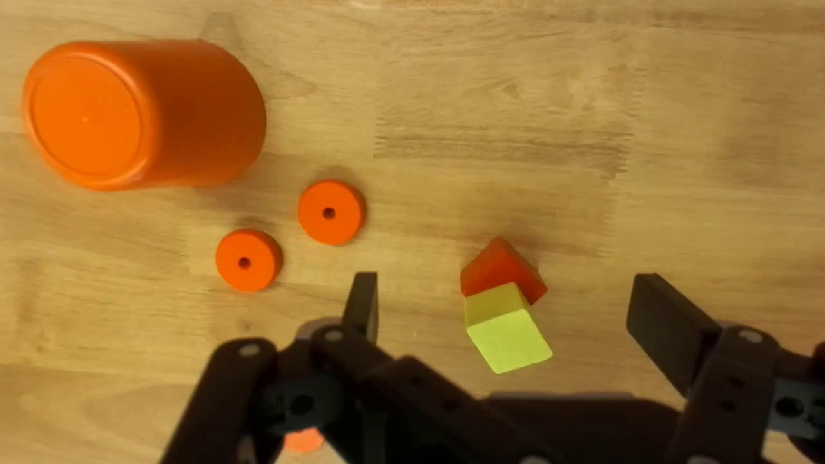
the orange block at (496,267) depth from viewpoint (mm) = 240
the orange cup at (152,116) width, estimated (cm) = 6
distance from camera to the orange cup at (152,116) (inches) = 7
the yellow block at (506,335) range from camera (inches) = 8
